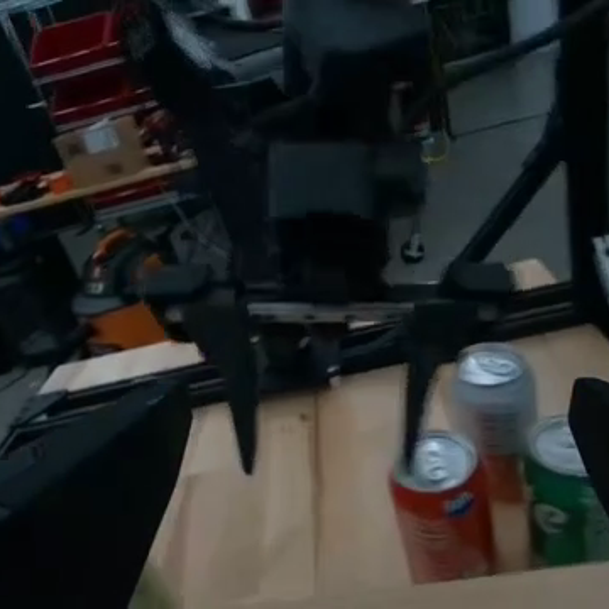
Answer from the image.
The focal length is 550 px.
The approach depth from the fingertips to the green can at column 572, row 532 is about 6.6 inches.
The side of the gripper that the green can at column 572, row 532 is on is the right.
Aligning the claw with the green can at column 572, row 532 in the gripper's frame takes 5.2 inches right and 7.3 inches down.
